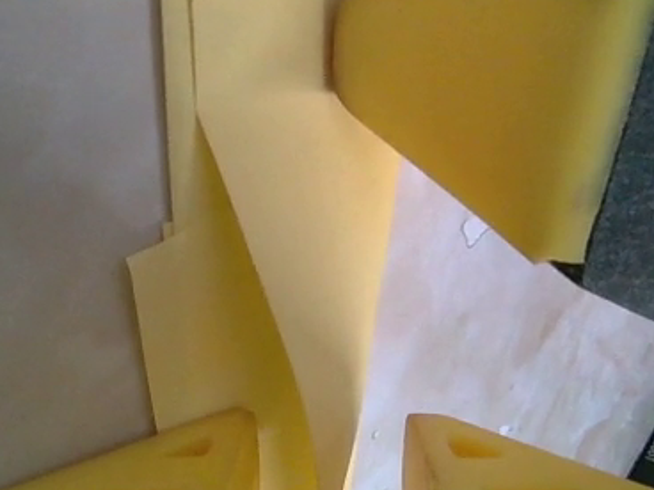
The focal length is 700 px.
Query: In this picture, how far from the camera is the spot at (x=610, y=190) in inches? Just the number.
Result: 2.8
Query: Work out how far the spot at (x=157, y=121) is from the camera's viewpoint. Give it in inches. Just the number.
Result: 2.9
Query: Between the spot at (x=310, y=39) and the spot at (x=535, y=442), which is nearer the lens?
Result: spot at (x=310, y=39)
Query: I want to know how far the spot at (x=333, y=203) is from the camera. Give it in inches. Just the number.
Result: 3.9
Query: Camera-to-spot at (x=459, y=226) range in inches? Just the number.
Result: 5.2
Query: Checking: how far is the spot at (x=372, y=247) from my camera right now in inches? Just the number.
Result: 4.3
